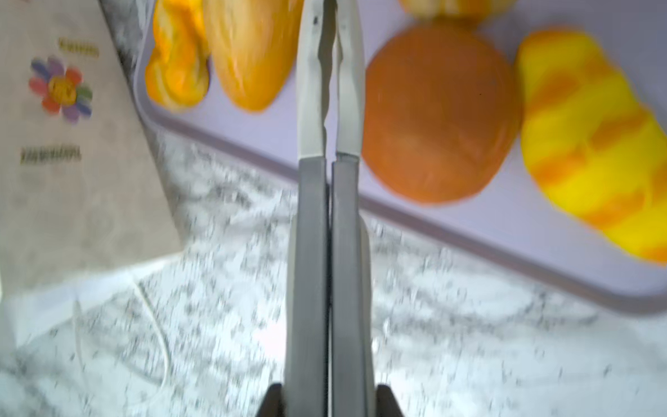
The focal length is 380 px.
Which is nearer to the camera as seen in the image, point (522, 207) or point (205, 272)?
point (522, 207)

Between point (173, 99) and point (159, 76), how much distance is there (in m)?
0.017

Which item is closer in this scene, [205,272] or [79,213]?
[79,213]

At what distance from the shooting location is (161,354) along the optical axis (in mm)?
319

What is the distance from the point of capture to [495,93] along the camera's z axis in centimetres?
18.7

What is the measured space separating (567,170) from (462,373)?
5.34 inches

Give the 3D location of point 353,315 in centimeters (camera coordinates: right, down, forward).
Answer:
(0.4, 2.2, 8.5)

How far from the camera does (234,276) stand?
0.292m

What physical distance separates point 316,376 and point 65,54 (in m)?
0.254

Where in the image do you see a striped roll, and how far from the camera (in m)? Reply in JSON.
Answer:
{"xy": [605, 148], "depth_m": 0.176}

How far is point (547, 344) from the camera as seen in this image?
0.229 metres

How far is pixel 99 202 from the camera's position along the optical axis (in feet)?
0.718

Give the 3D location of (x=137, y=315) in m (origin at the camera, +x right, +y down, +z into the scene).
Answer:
(-0.166, 0.084, 0.324)

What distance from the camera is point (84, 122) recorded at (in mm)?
230

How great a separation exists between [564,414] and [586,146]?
0.153 metres

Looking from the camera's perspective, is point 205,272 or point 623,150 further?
point 205,272

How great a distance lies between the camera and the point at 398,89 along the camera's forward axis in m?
0.196

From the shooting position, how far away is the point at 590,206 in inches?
7.25
